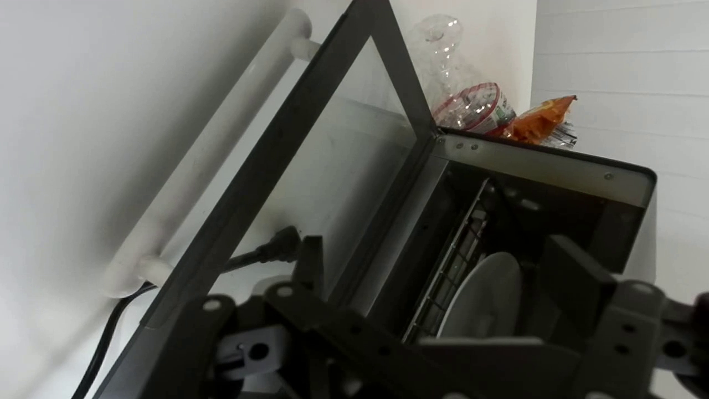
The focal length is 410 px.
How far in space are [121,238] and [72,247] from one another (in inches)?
0.93

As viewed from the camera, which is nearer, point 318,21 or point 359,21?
point 359,21

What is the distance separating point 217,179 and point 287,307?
16.9 centimetres

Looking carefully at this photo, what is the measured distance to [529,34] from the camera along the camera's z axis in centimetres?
52.4

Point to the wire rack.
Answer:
(456,244)

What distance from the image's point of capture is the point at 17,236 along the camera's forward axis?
0.629 feet

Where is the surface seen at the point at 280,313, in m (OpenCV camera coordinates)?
(-0.020, 0.029, 0.106)

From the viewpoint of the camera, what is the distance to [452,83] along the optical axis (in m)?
0.399

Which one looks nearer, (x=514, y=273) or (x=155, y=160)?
(x=155, y=160)

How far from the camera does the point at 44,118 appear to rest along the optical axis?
7.39 inches

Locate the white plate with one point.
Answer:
[488,293]

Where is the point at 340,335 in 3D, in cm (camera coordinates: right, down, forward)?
(-0.4, 2.9, 8.9)

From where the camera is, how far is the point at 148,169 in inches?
9.03

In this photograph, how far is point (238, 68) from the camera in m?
0.253

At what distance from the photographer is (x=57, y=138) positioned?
194 mm

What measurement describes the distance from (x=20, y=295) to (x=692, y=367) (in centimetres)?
27.1

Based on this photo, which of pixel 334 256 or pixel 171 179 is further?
pixel 334 256

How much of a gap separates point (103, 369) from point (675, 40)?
0.978 metres

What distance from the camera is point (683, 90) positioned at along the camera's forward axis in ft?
2.559
